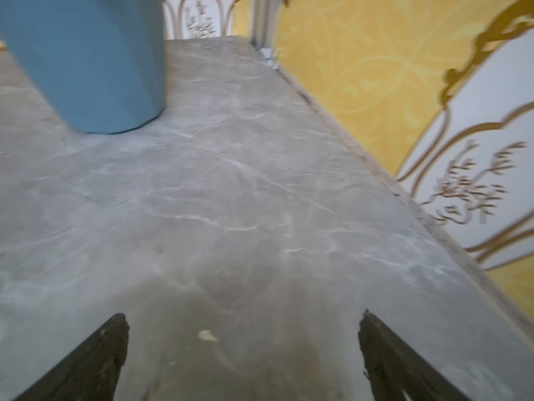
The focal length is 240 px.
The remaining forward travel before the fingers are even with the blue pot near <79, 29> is 5.2in.
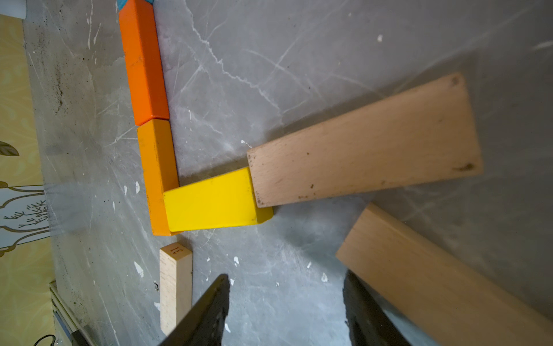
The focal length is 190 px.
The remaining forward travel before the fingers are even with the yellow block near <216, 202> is 1.5in.
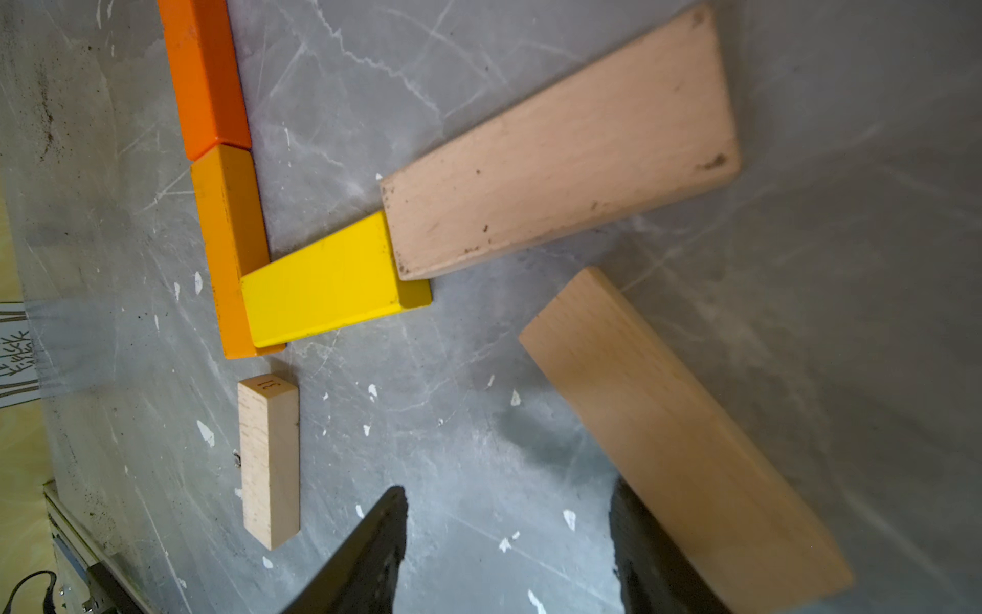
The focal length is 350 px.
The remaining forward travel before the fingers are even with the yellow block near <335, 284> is 1.9in.
